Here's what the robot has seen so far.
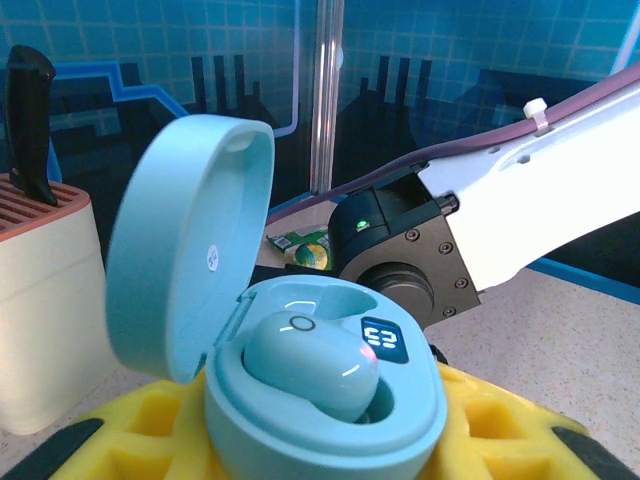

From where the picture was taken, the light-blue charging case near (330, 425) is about 5.0 cm away.
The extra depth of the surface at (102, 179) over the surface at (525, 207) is 35.8 cm.
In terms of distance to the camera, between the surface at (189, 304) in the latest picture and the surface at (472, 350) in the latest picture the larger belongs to the surface at (472, 350) in the latest picture.
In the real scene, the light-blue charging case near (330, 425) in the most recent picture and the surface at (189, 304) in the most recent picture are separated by 3.4 cm, point to point.
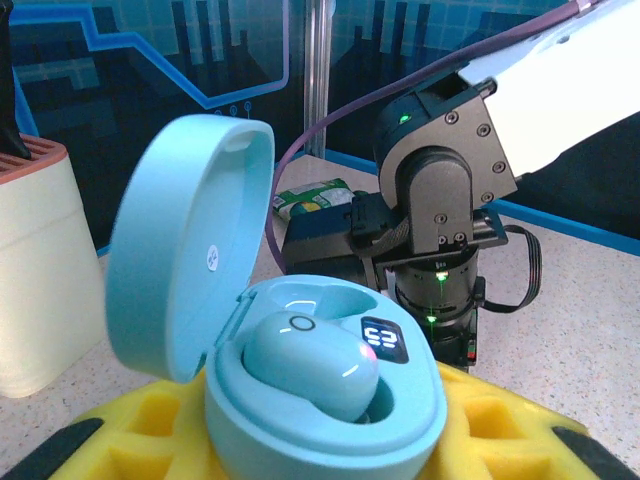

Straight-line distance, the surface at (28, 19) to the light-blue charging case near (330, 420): 54.4 cm.
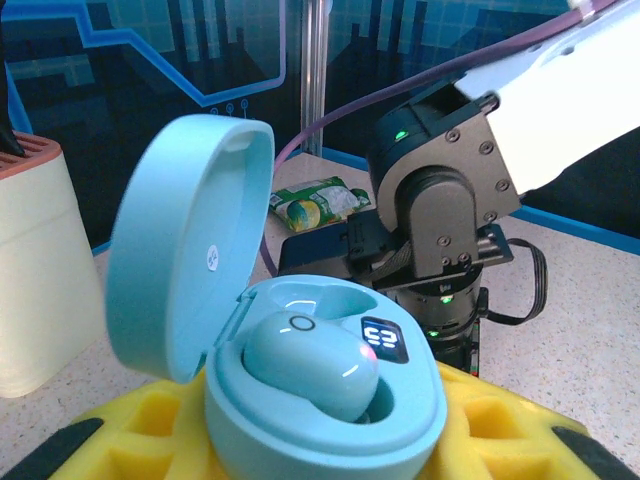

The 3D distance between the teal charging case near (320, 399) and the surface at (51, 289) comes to 37.2 cm.
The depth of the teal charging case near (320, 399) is 5.3 cm.
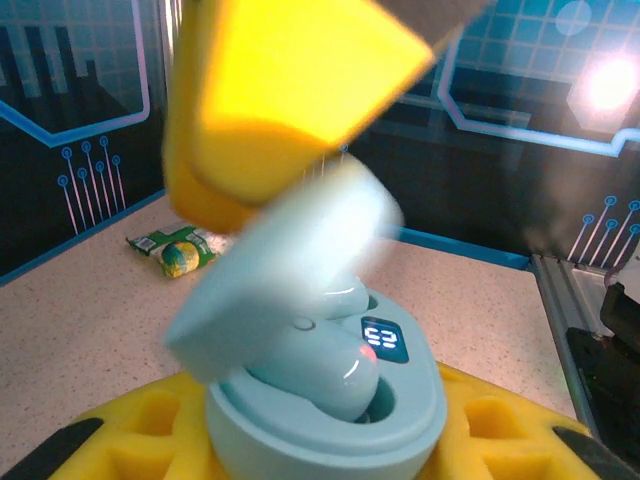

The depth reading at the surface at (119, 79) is 65.0 cm.
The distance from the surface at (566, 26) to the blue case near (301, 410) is 70.2 cm.
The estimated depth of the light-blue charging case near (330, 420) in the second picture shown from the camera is 5.0 cm.
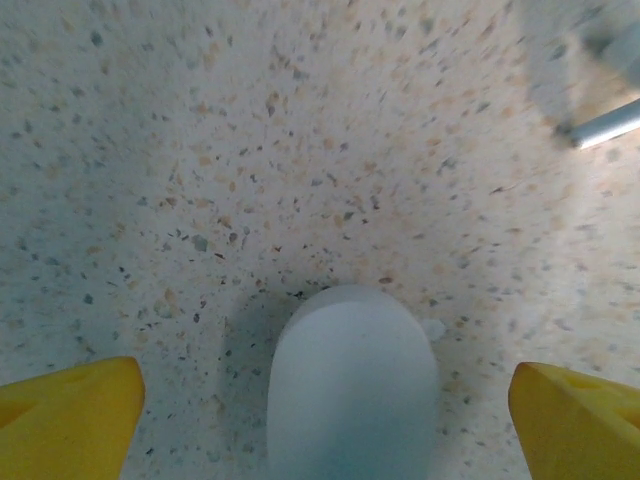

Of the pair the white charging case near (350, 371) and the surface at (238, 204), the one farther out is the surface at (238, 204).
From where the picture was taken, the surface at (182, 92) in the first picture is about 58.6 cm away.
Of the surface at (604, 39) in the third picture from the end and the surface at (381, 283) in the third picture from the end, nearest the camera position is the surface at (604, 39) in the third picture from the end.
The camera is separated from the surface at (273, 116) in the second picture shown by 78.7 cm.
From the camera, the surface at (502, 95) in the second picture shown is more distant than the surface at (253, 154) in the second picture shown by 10.1 cm.
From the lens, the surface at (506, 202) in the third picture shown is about 18.9 cm away.
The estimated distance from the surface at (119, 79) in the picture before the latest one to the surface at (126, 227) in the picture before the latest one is 25.0 cm.
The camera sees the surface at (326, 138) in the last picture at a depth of 10.7 cm.
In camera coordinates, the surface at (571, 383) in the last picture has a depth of 7.5 cm.
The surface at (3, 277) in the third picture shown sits 29.8 cm from the camera.
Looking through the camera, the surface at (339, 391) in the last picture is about 9.0 cm away.
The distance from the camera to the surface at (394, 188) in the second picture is 20.4 cm.
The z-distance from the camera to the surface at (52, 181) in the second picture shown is 31.1 cm.
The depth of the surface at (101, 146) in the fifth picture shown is 11.0 cm.
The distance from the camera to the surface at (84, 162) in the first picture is 50.2 cm.
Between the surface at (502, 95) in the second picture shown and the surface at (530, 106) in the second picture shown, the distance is 1.5 cm.
